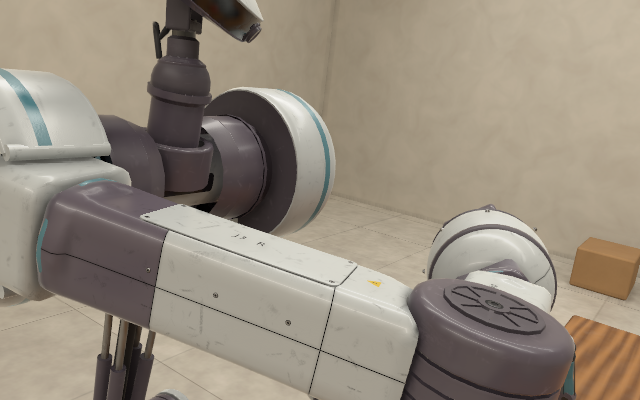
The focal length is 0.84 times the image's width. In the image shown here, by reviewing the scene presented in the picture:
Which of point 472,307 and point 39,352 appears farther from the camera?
point 39,352

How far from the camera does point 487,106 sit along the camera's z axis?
19.151 ft

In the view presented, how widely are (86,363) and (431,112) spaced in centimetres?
466.4

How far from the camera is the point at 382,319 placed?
362 mm

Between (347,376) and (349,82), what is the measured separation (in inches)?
262.25

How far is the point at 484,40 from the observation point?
5.776 metres

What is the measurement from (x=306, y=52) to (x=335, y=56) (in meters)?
0.480

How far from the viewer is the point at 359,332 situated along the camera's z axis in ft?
1.202

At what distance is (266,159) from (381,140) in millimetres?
5986

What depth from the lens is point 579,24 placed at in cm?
522.4

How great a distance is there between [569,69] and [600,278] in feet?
6.845

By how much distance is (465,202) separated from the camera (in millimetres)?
6106

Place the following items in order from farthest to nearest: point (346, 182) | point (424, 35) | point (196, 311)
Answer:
point (346, 182) > point (424, 35) > point (196, 311)

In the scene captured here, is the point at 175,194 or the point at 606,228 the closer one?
the point at 175,194

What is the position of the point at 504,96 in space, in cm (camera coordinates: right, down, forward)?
(194.7, -109.2, 571.9)

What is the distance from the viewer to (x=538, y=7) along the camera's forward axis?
542.3cm

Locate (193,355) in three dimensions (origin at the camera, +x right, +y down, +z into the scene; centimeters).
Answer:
(-67.2, 82.6, 287.9)

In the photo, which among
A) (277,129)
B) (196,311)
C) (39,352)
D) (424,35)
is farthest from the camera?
(424,35)

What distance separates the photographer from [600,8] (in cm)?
510.4

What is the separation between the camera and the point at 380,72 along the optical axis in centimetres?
655.5

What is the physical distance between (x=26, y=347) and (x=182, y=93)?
8.757 ft

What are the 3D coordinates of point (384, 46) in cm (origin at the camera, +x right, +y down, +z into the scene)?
(77.2, -183.7, 648.3)
